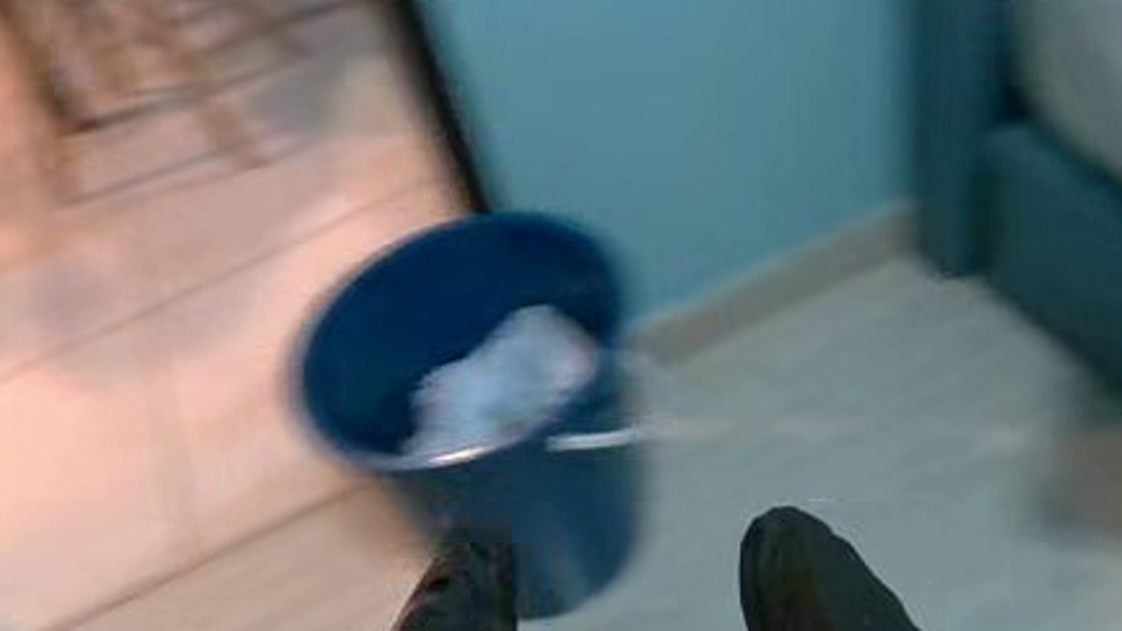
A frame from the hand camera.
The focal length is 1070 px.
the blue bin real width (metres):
0.318
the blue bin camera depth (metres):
0.837
